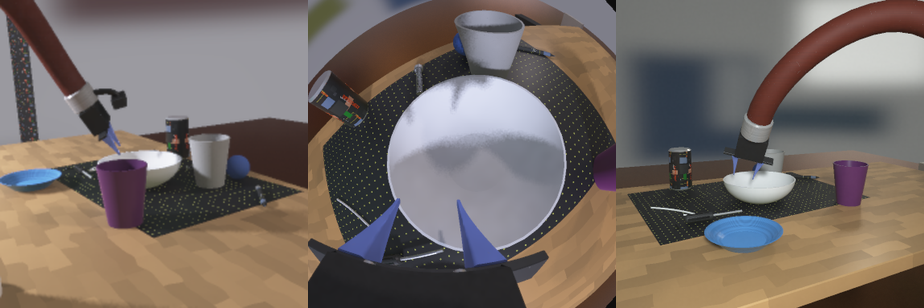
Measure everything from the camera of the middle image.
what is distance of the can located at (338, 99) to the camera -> I'd estimate 15.1 cm.
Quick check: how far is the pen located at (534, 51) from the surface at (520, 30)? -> ~17.9 cm
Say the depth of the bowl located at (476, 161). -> I'd estimate 18.4 cm.
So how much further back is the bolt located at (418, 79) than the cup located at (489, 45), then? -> Approximately 9.2 cm.
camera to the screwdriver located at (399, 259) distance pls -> Around 14.8 cm.
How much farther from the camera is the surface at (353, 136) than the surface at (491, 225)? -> Roughly 8.0 cm farther from the camera.
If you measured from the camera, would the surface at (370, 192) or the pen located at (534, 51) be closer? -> The surface at (370, 192), it seems.
